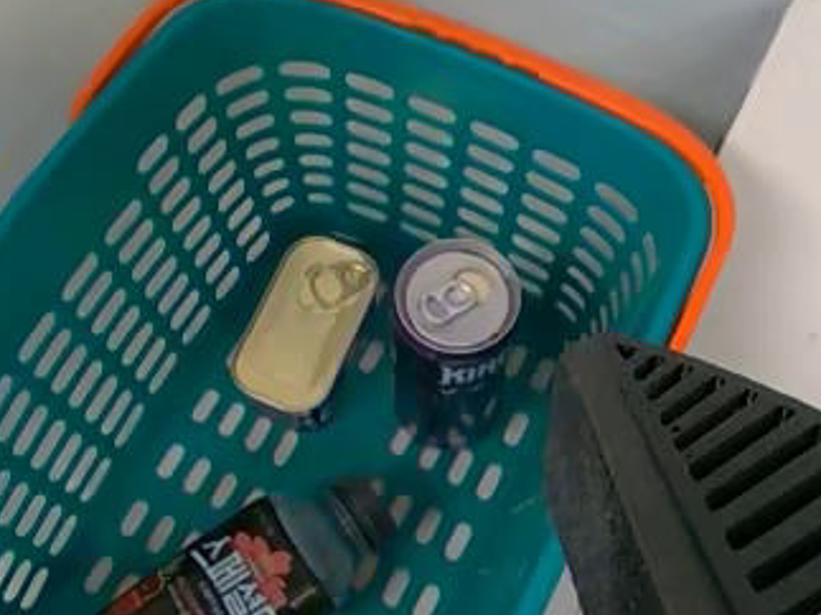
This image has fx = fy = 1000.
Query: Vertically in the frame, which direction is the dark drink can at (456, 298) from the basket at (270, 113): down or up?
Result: down
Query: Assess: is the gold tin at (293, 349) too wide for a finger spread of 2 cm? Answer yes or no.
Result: yes
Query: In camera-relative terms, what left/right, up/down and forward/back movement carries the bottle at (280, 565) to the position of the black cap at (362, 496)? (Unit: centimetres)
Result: right 4 cm, up 2 cm, forward 4 cm
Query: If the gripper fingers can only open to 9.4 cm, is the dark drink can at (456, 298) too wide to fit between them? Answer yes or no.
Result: no
